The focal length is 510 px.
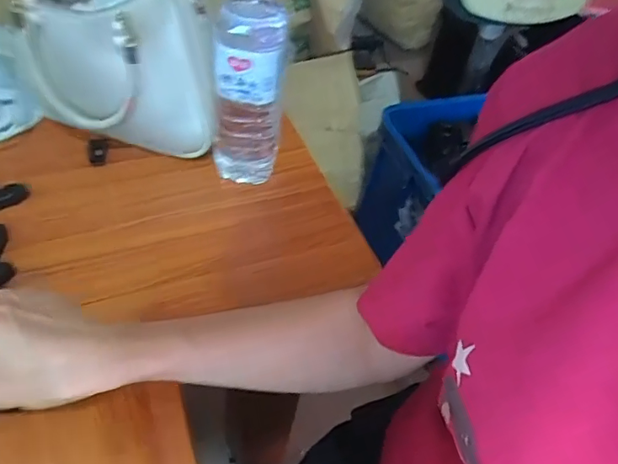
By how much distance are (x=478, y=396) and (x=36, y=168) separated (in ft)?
1.521

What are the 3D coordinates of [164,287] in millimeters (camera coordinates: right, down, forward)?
(-124, 48, 432)

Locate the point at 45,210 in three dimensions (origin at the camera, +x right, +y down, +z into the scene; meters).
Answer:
(-0.249, -0.020, 0.468)

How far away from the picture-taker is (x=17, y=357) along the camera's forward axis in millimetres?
291

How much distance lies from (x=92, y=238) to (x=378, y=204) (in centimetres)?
65.5

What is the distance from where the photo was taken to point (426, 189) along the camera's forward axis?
871 mm

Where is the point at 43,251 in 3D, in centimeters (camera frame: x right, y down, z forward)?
(-23.1, 1.7, 43.2)

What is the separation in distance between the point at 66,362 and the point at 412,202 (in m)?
0.695

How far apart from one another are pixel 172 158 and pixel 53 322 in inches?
10.40

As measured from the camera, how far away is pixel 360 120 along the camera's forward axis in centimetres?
107.1

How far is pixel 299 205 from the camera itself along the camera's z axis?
0.516 m

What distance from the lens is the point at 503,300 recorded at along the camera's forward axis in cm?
20.9

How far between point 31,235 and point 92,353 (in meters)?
0.197

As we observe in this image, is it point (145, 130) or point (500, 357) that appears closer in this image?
point (500, 357)

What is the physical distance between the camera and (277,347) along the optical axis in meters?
0.351

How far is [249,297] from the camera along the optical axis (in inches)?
17.65

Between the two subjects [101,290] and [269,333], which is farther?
[101,290]

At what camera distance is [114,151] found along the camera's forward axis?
1.733ft

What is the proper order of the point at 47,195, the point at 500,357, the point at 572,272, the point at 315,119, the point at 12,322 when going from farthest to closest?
the point at 315,119 > the point at 47,195 > the point at 12,322 > the point at 500,357 > the point at 572,272

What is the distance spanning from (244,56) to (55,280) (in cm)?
24.5

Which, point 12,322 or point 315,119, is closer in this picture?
point 12,322

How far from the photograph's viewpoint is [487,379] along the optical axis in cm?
20.6

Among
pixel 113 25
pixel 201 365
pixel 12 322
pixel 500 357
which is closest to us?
pixel 500 357
